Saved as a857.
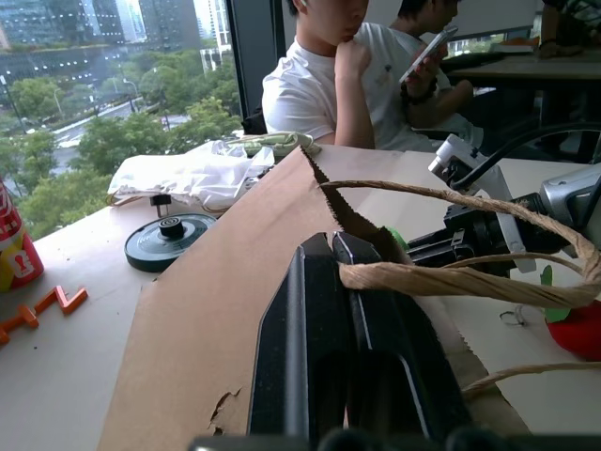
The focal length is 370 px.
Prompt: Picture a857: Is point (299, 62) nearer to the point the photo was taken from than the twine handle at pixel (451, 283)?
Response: No.

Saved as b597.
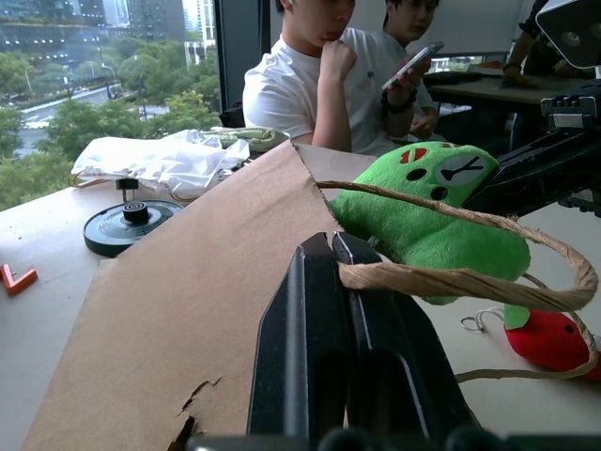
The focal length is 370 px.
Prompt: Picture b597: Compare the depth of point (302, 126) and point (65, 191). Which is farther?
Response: The more distant is point (302, 126).

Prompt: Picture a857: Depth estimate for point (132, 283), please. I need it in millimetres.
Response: Around 418 mm.

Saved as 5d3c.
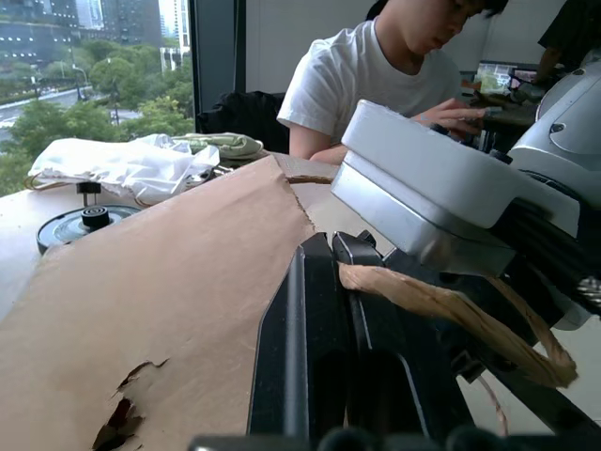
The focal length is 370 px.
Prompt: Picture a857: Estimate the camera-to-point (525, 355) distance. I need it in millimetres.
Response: Point (525, 355) sits about 277 mm away.

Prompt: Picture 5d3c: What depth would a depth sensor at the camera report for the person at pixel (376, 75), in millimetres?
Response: It's about 858 mm away.

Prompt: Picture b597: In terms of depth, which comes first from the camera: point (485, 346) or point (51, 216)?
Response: I'd say point (485, 346).

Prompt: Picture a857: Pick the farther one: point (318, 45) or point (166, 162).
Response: I'd go with point (318, 45).

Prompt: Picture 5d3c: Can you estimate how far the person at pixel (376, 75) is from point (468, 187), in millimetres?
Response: roughly 877 mm

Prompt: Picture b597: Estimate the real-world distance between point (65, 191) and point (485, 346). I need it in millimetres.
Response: roughly 607 mm

